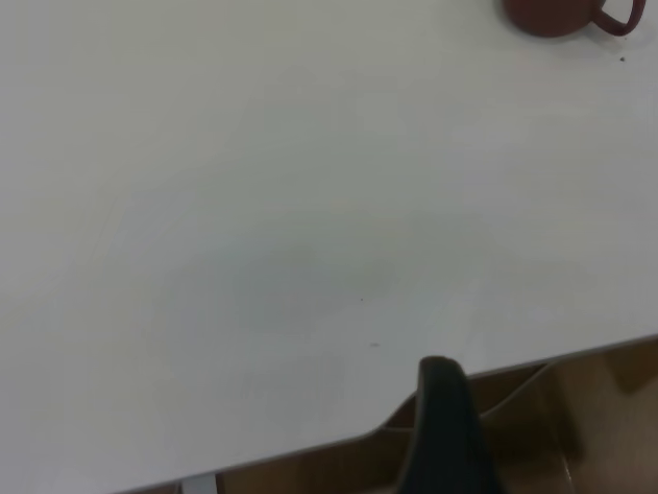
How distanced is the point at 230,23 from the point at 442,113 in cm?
21.8

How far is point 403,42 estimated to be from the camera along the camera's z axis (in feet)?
1.94

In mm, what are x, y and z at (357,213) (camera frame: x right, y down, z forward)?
(23, -27, 518)

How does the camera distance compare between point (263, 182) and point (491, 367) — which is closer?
point (491, 367)

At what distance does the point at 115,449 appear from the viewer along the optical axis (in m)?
0.45

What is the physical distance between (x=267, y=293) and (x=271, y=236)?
1.94 inches

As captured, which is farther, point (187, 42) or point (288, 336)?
point (187, 42)

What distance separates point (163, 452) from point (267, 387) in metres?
0.08

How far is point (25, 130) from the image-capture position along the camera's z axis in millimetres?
565

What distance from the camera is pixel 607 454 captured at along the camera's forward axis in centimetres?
136.0

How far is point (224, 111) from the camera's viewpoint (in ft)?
1.86

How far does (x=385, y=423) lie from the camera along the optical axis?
17.72 inches

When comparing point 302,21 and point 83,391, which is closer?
point 83,391

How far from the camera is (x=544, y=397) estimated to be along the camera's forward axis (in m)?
1.42

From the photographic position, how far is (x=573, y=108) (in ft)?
1.81

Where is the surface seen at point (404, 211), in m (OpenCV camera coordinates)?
(0.061, -0.029, 0.517)

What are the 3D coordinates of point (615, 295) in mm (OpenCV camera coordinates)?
(215, 36, 479)

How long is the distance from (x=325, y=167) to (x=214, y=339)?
17.0 centimetres

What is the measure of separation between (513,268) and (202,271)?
242 mm

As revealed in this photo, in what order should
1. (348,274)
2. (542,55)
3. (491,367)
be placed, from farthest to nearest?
(542,55) → (348,274) → (491,367)

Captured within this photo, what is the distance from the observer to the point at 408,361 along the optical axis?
1.526ft

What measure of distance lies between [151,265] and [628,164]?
0.39 metres

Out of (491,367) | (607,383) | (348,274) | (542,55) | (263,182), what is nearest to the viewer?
(491,367)
